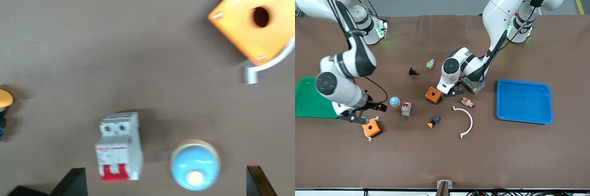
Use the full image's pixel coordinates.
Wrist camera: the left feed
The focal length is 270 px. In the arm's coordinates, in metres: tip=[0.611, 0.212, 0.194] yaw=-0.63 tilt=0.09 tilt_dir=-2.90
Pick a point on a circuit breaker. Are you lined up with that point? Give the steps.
Circuit breaker: at (119, 146)
Where the gripper would land: (182, 91)
Offset right in the image ≈ -0.068 m
Offset up in the image ≈ -0.047 m
Image right, in the arm's axes = (cos(yaw), sin(yaw)) = (cos(-0.63), sin(-0.63)) = (0.808, -0.589)
Image up, in the arm's axes = (-sin(yaw), cos(yaw)) = (0.589, 0.808)
Move = offset right × image right + offset up × image up = -0.068 × (0.808, -0.589) + (-0.047) × (0.589, 0.808) = (-0.083, 0.002) m
New position = tip + move = (0.611, 0.212) + (-0.083, 0.002) = (0.528, 0.214) m
Distance to move = √((-0.083)² + 0.002²) = 0.083 m
Lined up (within 0.02 m)? 0.083 ≥ 0.02, so no
